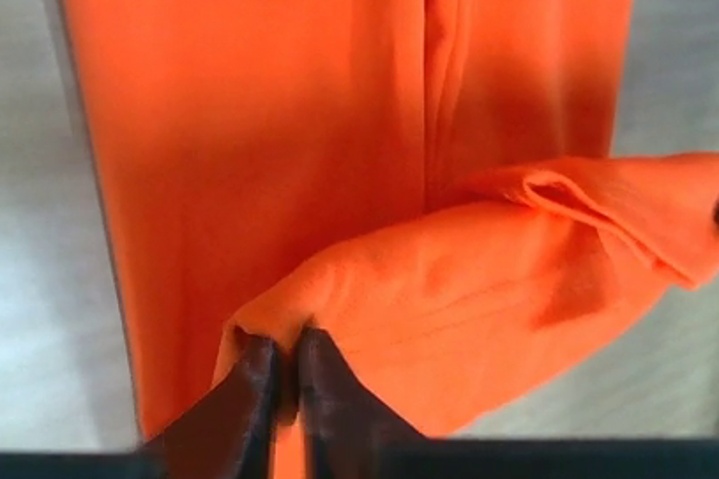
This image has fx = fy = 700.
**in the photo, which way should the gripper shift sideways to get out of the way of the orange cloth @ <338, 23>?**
left

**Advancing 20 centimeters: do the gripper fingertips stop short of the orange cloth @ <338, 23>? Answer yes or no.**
no

